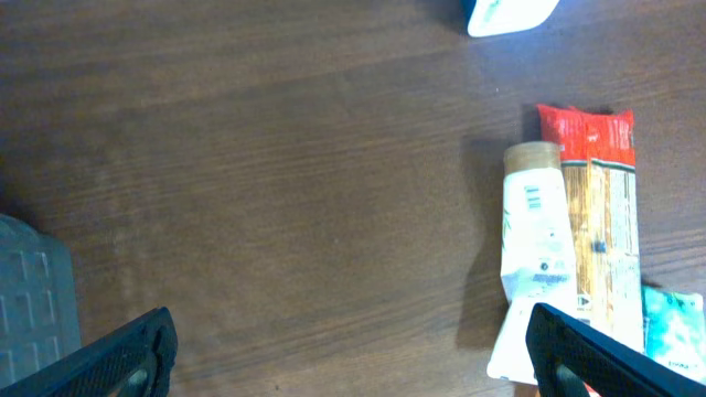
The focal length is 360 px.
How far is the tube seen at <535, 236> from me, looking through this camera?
316 mm
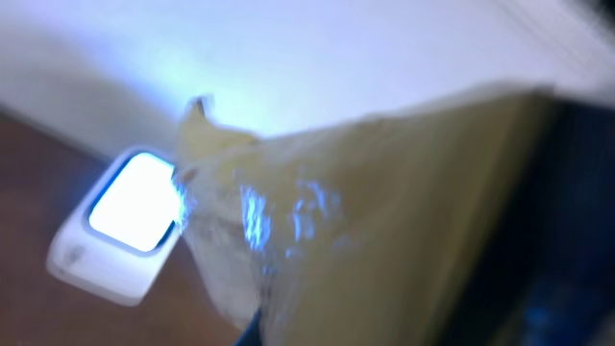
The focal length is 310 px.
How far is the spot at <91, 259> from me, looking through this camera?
286 mm
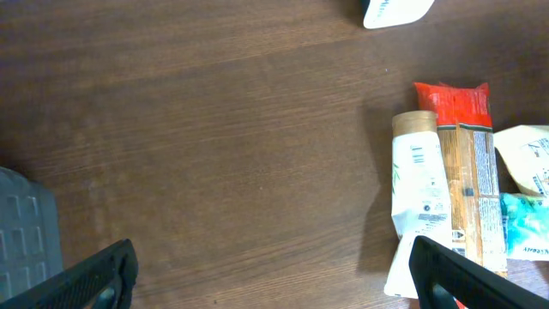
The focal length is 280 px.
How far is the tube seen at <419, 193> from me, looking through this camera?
314 mm
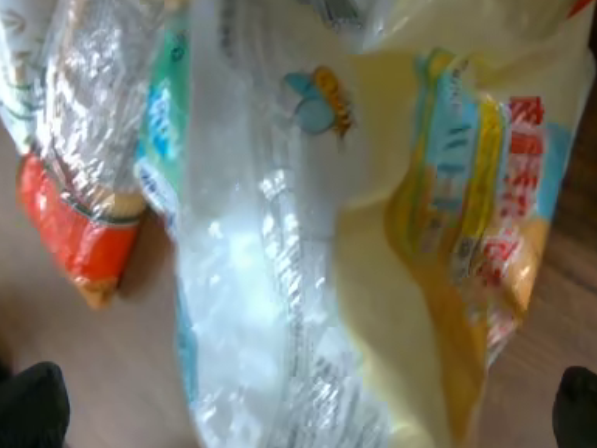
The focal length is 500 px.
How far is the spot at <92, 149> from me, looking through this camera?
211 mm
